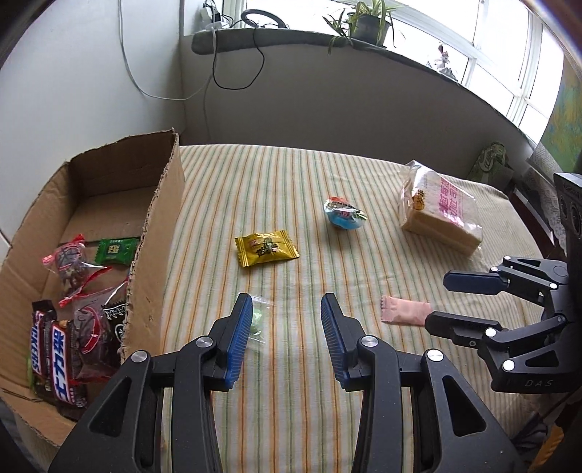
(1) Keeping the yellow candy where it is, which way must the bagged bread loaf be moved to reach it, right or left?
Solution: left
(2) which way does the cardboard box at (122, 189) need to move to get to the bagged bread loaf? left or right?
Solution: right
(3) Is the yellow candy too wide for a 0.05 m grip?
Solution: no
